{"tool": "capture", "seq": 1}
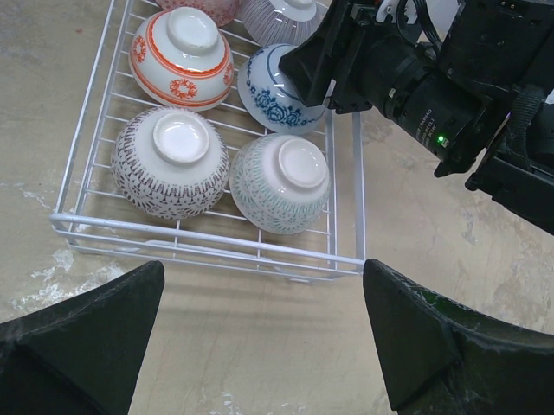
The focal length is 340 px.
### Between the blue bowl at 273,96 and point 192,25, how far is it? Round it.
roughly 10 centimeters

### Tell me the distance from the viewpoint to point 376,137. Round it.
About 53 centimeters from the camera.

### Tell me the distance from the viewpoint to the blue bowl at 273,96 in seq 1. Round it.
37 centimeters from the camera.

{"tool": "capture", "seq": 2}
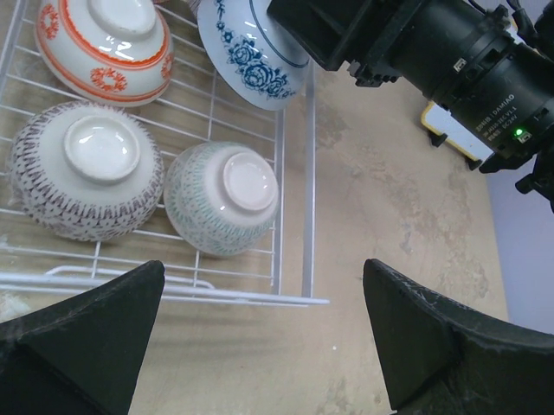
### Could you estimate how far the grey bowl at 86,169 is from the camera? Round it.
I'd say 22 centimeters.

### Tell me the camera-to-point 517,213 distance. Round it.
Its depth is about 78 centimeters.

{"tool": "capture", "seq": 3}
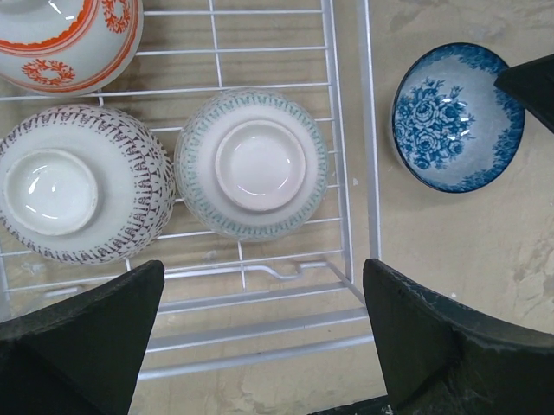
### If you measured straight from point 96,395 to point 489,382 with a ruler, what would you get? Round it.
It comes to 10 centimeters.

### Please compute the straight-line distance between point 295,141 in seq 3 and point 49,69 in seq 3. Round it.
Approximately 15 centimeters.

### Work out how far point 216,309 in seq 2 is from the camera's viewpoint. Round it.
I'd estimate 36 centimeters.

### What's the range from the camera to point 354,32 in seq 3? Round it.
The camera is 30 centimeters from point 354,32 in seq 3.

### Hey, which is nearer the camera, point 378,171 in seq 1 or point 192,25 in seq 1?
The nearer one is point 192,25 in seq 1.

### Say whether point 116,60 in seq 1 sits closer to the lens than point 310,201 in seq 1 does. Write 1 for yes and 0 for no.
0

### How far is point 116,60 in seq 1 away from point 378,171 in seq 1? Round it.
The distance is about 38 centimeters.

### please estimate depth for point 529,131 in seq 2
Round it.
Close to 20 centimeters.

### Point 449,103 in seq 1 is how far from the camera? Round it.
Point 449,103 in seq 1 sits about 24 centimeters away.

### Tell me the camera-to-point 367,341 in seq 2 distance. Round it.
Estimated at 48 centimeters.

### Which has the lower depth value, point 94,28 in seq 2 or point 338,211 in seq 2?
The closer one is point 94,28 in seq 2.

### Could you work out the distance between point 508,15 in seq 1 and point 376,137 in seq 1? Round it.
About 35 centimeters.

